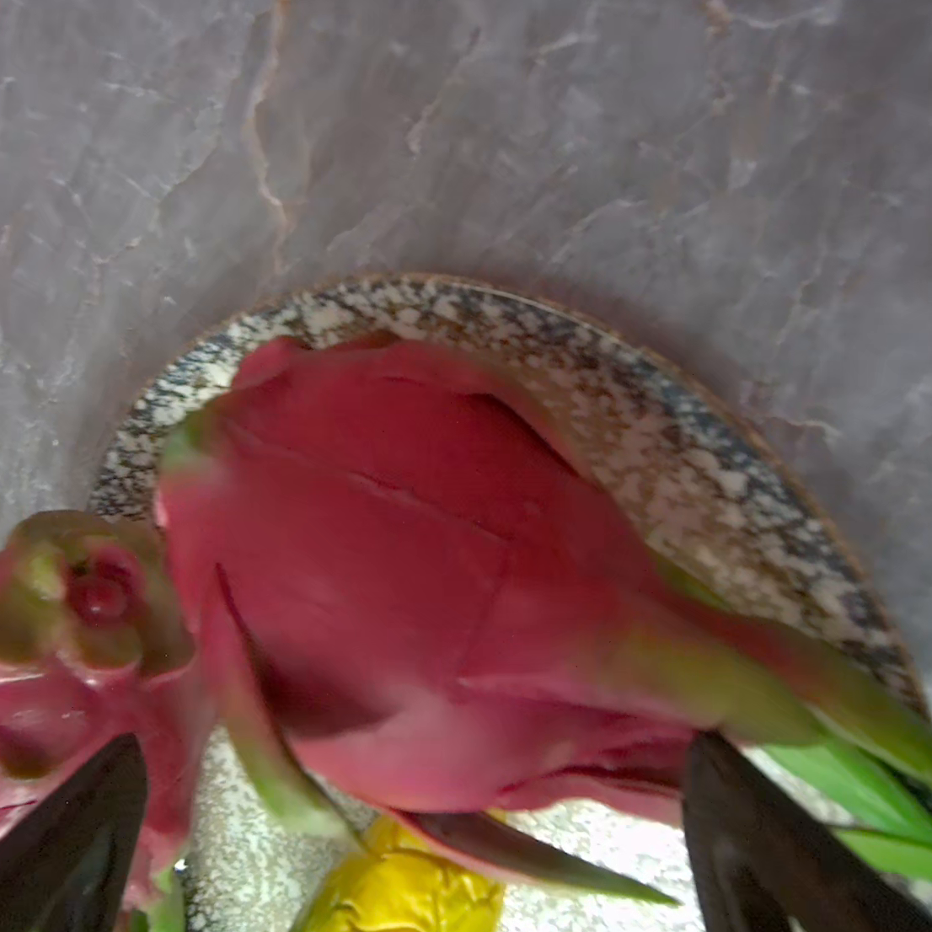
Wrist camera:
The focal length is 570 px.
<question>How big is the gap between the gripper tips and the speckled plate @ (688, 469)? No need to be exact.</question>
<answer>9 centimeters</answer>
